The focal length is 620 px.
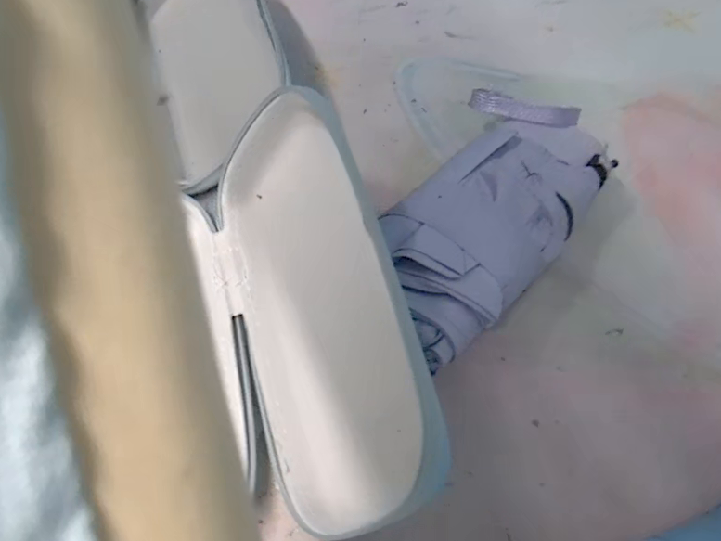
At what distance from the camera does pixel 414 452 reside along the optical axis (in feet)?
0.697

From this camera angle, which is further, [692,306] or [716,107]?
[716,107]

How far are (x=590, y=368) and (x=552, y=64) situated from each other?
8.16 inches

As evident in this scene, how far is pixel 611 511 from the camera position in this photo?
282mm

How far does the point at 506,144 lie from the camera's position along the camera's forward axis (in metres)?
0.352

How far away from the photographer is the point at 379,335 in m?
0.231

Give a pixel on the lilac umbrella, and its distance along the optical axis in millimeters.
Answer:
(489, 216), 314 millimeters

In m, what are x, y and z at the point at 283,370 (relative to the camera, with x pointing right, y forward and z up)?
(-0.033, 0.271, -0.040)

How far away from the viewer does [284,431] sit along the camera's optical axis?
263mm

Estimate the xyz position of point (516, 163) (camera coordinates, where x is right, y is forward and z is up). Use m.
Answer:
(0.066, 0.342, 0.043)

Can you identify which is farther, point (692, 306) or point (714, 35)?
point (714, 35)

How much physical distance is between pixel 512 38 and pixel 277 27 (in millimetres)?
147

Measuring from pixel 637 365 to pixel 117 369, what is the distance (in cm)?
31.6

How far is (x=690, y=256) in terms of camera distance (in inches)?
14.77

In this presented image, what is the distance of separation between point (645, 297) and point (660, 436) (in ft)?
0.230

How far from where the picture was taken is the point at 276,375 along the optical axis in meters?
0.273

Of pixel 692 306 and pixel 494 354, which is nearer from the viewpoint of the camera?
pixel 494 354

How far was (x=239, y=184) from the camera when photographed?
30.9 cm
